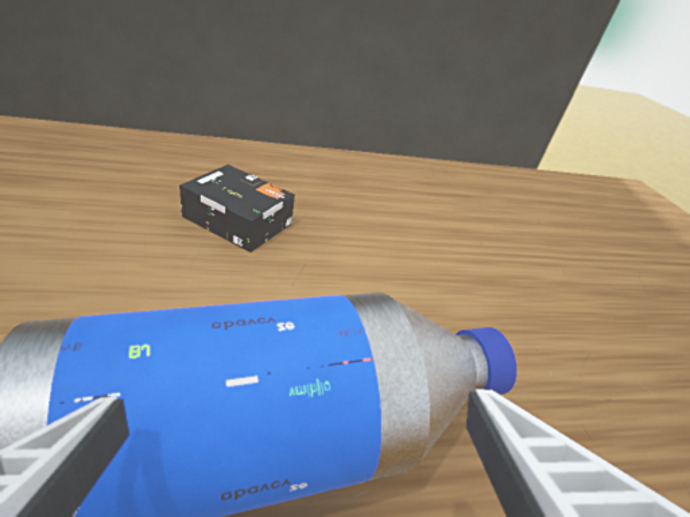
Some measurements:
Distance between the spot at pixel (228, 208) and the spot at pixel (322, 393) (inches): 6.7
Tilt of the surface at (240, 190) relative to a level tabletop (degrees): 0
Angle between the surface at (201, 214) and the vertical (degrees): 0
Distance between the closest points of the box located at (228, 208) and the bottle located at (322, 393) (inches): 3.7
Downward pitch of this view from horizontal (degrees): 37
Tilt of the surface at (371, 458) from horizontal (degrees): 77
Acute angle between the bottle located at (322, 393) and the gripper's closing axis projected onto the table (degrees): 15
